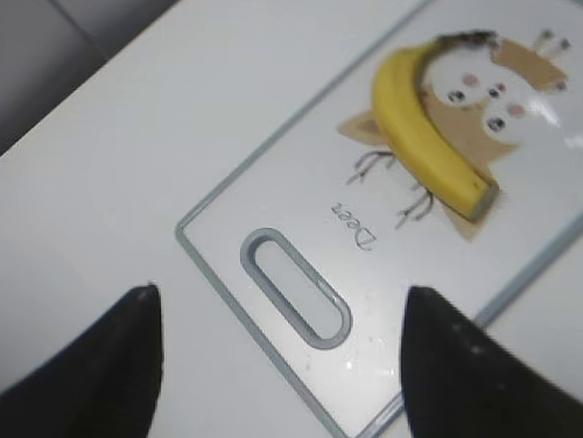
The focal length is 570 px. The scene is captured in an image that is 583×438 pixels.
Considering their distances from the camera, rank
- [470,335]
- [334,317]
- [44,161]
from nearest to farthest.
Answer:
[470,335] < [334,317] < [44,161]

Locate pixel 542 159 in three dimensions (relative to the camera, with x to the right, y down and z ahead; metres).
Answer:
(0.180, -0.043, 0.418)

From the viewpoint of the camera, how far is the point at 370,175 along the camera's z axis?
453 millimetres

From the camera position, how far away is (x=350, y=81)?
1.597ft

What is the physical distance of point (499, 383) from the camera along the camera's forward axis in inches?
3.31

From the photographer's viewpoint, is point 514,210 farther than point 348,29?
No

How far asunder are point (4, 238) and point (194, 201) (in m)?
0.204

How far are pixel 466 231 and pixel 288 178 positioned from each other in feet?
0.479

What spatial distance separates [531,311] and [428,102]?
17.2 centimetres

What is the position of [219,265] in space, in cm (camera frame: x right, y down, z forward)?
(-5.9, 3.8, 46.9)

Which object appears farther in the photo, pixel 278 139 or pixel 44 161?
pixel 44 161

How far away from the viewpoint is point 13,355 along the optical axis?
0.508 metres

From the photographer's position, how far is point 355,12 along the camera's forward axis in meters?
0.515

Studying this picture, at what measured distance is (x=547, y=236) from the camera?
0.401 metres

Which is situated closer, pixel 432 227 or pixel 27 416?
pixel 27 416

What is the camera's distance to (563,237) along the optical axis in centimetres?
39.9

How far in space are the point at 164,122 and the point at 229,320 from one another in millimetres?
204

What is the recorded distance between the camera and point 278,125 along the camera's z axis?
499 millimetres

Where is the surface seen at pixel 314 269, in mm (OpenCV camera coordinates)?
(17, 38, 443)

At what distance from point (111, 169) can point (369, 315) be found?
0.925 feet

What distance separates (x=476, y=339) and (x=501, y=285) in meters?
0.324

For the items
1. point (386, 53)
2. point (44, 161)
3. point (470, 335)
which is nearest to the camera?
point (470, 335)

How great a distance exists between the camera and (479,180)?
0.395 m
